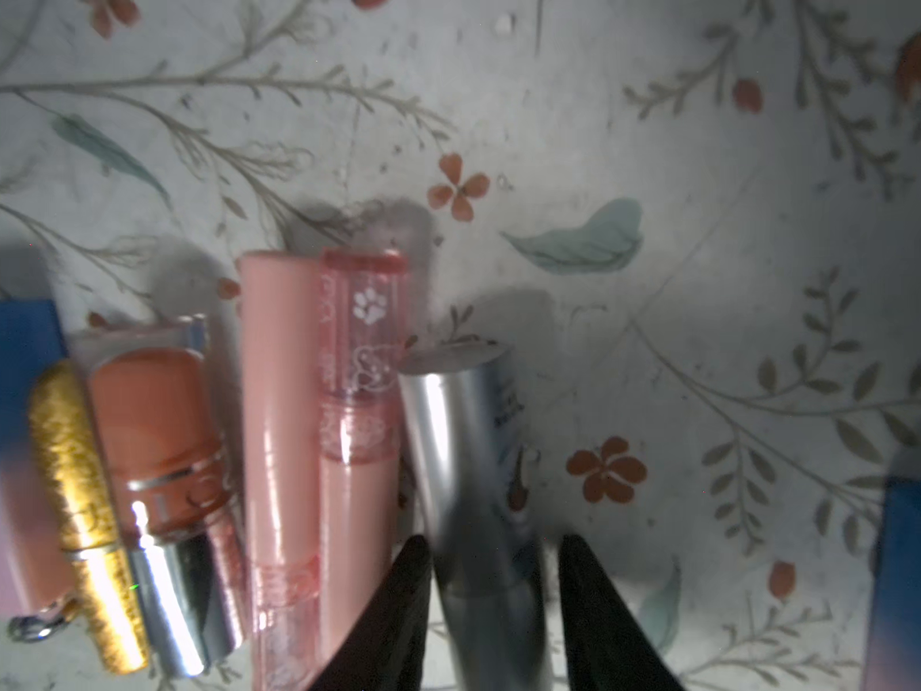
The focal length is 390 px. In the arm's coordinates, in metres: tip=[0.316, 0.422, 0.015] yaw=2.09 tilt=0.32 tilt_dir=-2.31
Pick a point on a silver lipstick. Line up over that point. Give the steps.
Silver lipstick: pixel (461, 431)
Spot straight below the gripper: (503, 560)
Gap right in the image ≈ -0.007 m
Gap up in the image ≈ 0.038 m
Image right, in the arm's axes = (cos(yaw), sin(yaw)) = (cos(2.09), sin(2.09)) = (-0.496, 0.868)
Image up, in the arm's axes = (-sin(yaw), cos(yaw)) = (-0.868, -0.496)
Move = gap right × image right + gap up × image up = -0.007 × (-0.496, 0.868) + 0.038 × (-0.868, -0.496) = (-0.030, -0.025) m
New position = tip + move = (0.316, 0.422) + (-0.030, -0.025) = (0.286, 0.397) m
Distance to move = √((-0.030)² + (-0.025)²) = 0.039 m
Lined up already (within 0.02 m)? 0.039 ≥ 0.02, so no
